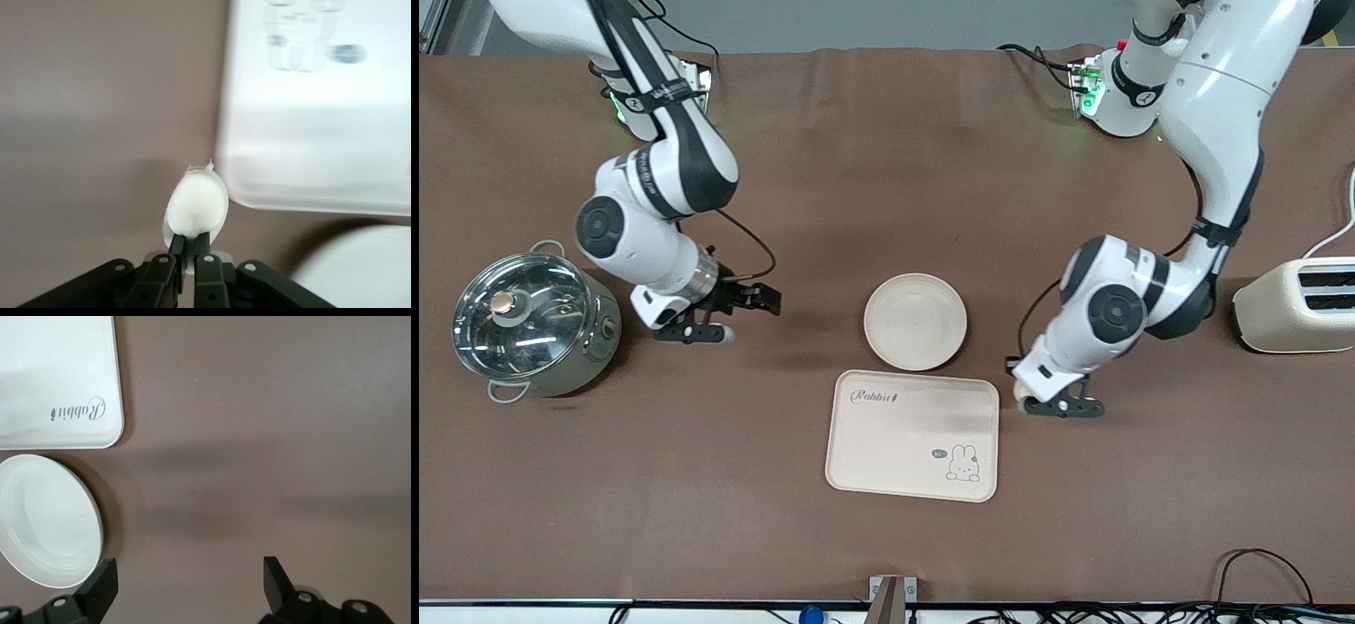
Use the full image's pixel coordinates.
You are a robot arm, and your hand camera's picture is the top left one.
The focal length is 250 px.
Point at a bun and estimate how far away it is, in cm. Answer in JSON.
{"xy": [196, 209], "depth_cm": 14.2}
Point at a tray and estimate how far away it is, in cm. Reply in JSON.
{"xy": [321, 148], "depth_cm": 22.1}
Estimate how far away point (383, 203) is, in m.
0.234
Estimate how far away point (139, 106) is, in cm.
21.0
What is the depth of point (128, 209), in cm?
22.5
